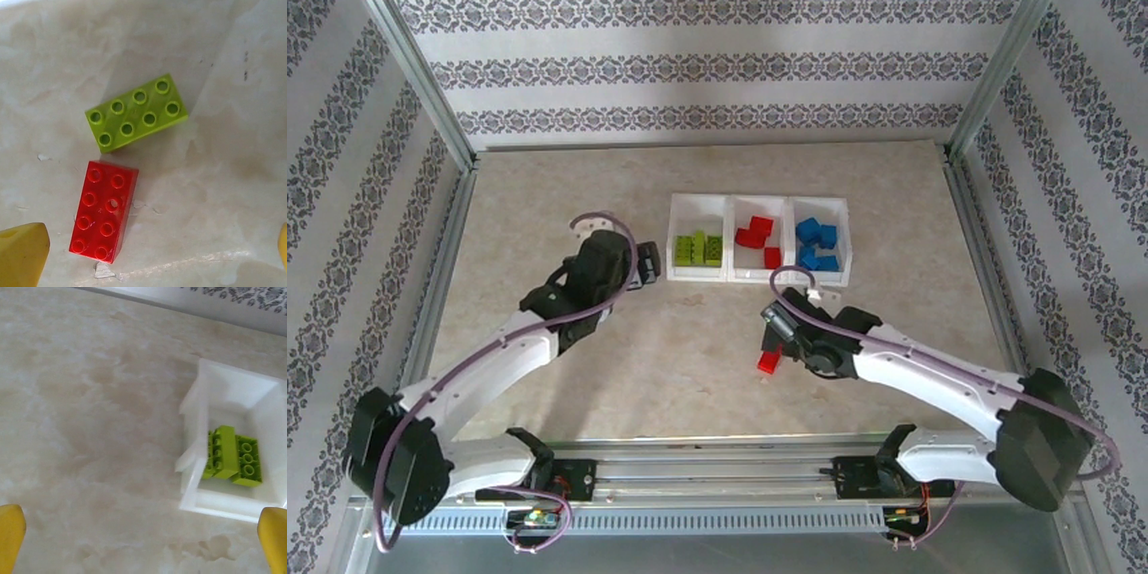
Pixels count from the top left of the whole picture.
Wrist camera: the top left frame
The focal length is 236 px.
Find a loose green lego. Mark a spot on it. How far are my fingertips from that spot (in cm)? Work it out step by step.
Where the fingertips would meet: pixel (164, 234), depth ≈ 9.3 cm
Loose green lego: pixel (137, 112), depth ≈ 15.4 cm
Forward = object depth − fingertip depth = 15.4 − 9.3 = 6.1 cm
Right of the fingertips ≈ -1.7 cm
Down from the fingertips ≈ -5.7 cm
Straight-line distance = √(forward² + right² + down²) = √(6.1² + (-1.7)² + (-5.7)²) = 8.5 cm
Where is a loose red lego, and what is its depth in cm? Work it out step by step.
Pixel: (103, 211)
Edges: (92, 258), (114, 165)
Size in the image = √((114 − 92)² + (258 − 165)²) = 96 px
Real size ≈ 6.4 cm
Depth = focal length × real size / size in the image = 236 × 6.4 / 96 = 15.7 cm
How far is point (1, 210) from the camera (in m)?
0.184
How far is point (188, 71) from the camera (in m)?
0.172
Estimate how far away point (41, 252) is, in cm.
8.9
